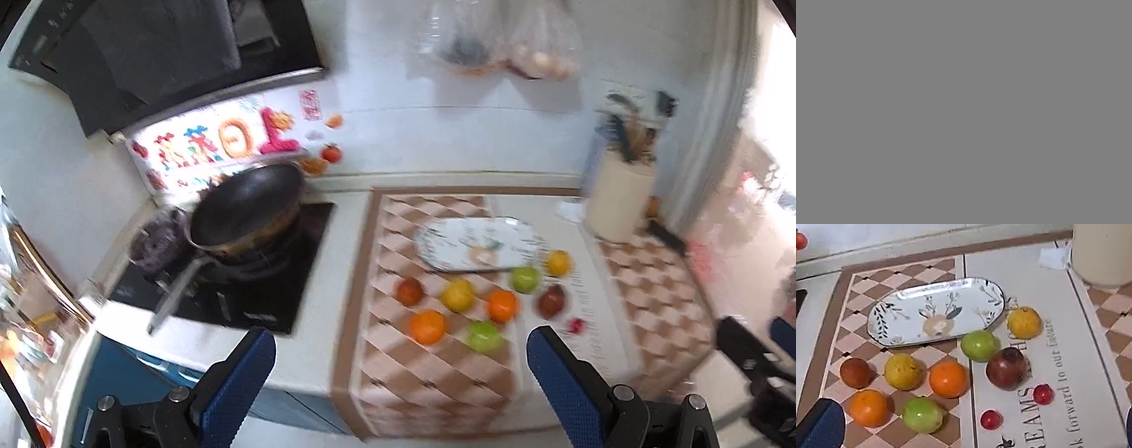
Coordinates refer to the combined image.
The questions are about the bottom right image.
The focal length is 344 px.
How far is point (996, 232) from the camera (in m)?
0.84
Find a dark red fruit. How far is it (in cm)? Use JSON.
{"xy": [1007, 368], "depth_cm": 51.8}
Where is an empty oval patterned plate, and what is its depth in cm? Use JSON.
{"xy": [981, 293], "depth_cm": 70.5}
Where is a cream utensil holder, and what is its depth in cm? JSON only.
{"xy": [1110, 237], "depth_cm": 60.5}
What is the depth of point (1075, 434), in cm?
47.3
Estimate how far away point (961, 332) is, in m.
0.64
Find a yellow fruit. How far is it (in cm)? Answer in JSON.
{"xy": [904, 371], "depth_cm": 54.2}
